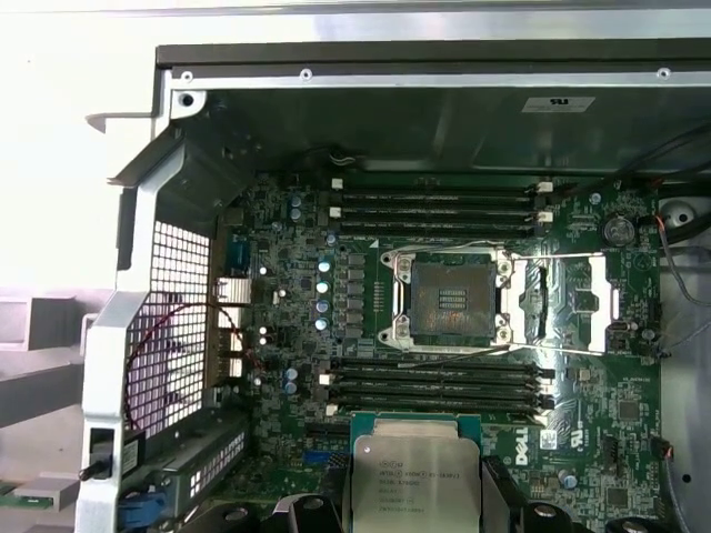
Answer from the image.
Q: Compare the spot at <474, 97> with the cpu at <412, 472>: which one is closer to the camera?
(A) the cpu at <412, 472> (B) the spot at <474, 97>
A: (A) the cpu at <412, 472>
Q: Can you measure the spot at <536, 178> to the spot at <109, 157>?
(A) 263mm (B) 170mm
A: (A) 263mm
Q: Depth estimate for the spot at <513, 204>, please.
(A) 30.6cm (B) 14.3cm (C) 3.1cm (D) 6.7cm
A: (A) 30.6cm
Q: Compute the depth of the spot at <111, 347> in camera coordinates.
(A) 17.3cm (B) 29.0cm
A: (A) 17.3cm
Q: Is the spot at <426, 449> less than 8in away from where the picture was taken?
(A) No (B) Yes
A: (B) Yes
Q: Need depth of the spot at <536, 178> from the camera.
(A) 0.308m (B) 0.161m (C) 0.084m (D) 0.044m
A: (A) 0.308m
